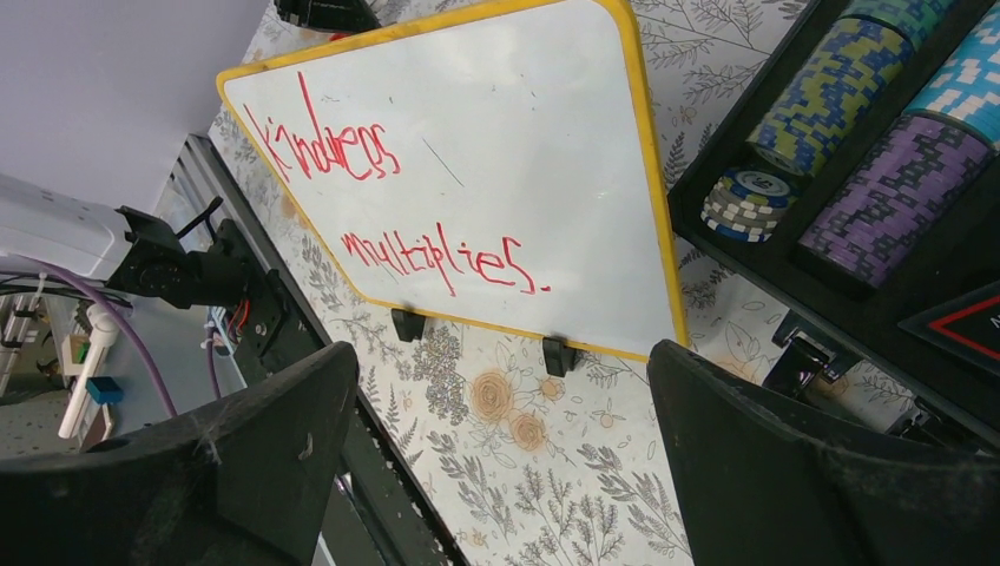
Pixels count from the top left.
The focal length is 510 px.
Operator: Gripper pointing at the whiteboard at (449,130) with under 50 millimetres of offset from its axis? True or false?
Robot: true
Operator: How much more must the gripper move forward for its fingers to be level with the whiteboard? Roughly is fine.
Robot: 148 millimetres
